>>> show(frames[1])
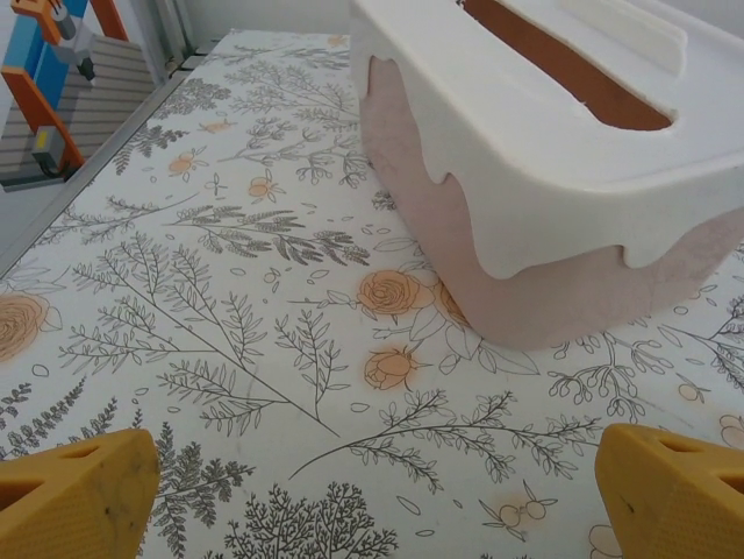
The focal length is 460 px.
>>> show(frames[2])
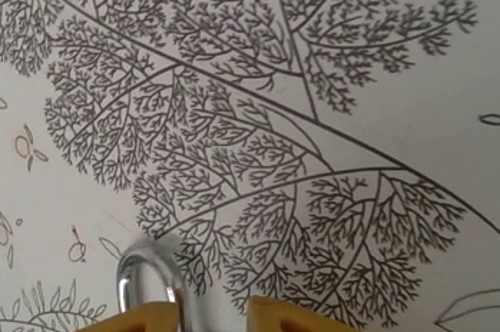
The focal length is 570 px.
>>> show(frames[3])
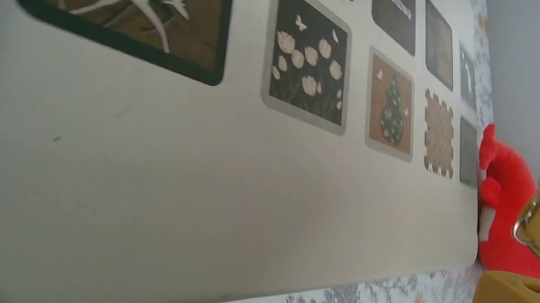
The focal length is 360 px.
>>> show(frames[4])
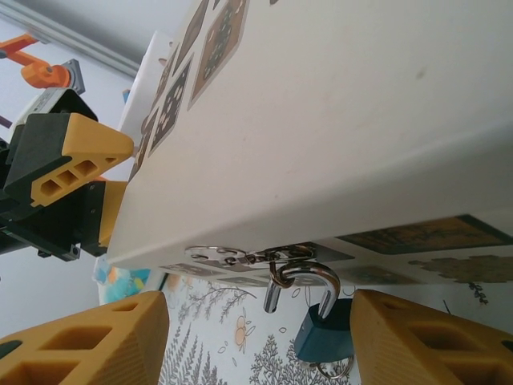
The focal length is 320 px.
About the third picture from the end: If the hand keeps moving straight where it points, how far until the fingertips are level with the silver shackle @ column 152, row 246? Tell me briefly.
Approximately 2.7 centimetres.
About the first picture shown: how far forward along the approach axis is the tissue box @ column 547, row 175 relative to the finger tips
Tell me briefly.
5.5 centimetres or so.
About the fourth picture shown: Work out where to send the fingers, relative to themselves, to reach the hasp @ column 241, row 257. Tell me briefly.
0.5 centimetres to the left, 1.9 centimetres up and 0.1 centimetres back.
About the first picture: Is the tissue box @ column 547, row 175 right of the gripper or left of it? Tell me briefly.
Right, no doubt.
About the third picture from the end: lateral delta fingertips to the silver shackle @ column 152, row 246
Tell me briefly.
Estimate: 1.3 centimetres to the left.
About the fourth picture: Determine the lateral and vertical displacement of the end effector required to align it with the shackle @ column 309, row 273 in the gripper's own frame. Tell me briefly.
1.4 centimetres to the right and 1.4 centimetres up.
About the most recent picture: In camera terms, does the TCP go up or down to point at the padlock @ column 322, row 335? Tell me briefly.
Down, as the camera sees it.
